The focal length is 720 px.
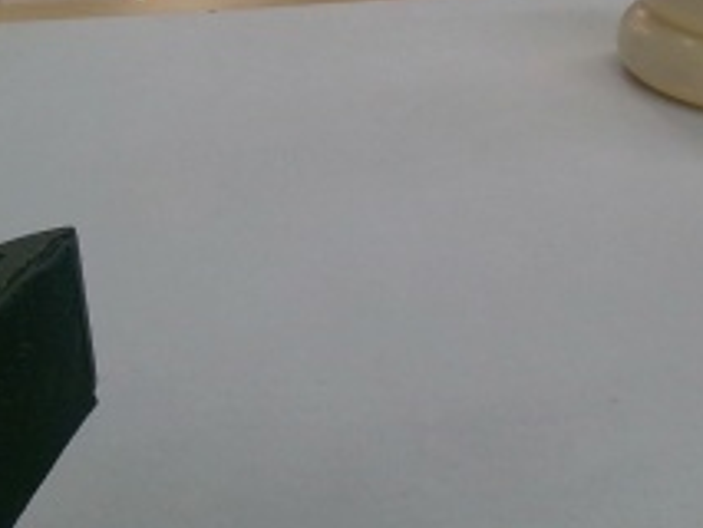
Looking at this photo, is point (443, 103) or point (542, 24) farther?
point (542, 24)

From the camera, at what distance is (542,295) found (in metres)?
0.217

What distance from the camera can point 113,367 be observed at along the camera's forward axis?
0.183 meters

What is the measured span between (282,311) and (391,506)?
0.222 feet

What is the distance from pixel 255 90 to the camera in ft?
1.059

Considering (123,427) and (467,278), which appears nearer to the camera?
(123,427)

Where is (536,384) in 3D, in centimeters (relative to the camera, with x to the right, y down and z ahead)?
(4.8, 3.1, 18.7)

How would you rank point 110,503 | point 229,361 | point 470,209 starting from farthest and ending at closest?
point 470,209 > point 229,361 > point 110,503

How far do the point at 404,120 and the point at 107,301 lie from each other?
0.158 meters

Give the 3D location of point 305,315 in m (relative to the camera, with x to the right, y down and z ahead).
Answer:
(-0.013, 0.014, 0.204)

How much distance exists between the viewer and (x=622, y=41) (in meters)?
0.345

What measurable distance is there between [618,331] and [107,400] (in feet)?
0.458

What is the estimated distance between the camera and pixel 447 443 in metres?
0.170

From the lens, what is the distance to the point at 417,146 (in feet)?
0.948

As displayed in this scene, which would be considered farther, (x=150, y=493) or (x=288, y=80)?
(x=288, y=80)

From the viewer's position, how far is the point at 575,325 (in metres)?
0.207

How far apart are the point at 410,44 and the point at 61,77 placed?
0.579ft

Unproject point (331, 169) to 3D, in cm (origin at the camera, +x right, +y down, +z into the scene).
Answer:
(-0.7, -3.6, 27.1)

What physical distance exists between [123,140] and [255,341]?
0.417 ft

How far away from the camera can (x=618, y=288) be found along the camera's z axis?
22.2 cm

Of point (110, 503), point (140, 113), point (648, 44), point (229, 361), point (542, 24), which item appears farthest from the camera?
point (542, 24)

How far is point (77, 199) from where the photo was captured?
0.244 m

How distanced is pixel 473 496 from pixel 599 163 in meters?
0.175
